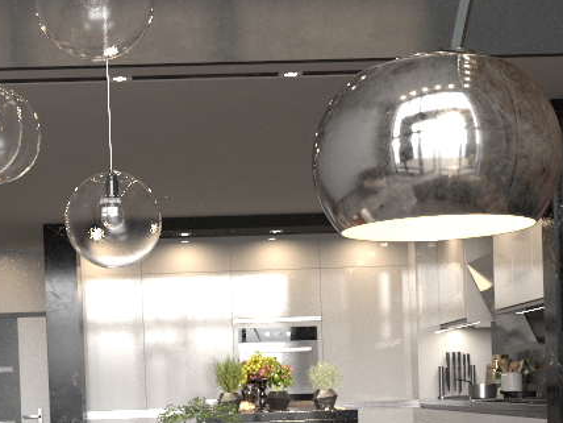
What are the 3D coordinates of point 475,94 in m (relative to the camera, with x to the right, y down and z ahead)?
(0.23, -0.13, 1.40)

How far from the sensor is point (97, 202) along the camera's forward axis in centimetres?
279

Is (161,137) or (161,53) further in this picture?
(161,137)

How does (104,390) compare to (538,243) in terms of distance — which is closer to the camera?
(538,243)

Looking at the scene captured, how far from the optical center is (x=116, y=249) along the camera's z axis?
2800 millimetres

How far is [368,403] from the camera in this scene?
9.51 metres

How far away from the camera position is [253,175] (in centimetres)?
754

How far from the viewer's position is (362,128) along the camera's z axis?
4.67 feet

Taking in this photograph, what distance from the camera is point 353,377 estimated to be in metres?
9.52

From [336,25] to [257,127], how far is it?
1.26m

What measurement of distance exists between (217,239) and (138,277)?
0.72 meters

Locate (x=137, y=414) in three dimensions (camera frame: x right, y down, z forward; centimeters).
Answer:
(-119, 166, 934)

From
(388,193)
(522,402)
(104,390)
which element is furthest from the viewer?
(104,390)

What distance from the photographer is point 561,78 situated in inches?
216

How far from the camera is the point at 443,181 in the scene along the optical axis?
1.38m

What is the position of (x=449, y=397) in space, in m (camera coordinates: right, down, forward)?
(1.35, 1.48, 9.17)

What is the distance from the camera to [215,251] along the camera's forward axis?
9588mm

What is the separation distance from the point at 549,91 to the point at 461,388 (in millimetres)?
4017

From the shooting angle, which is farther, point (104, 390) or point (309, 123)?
point (104, 390)

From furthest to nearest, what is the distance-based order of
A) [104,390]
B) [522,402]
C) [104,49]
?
[104,390] → [522,402] → [104,49]

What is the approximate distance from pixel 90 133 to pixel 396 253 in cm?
413

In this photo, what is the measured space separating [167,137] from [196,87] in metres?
1.02

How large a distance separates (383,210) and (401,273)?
832cm
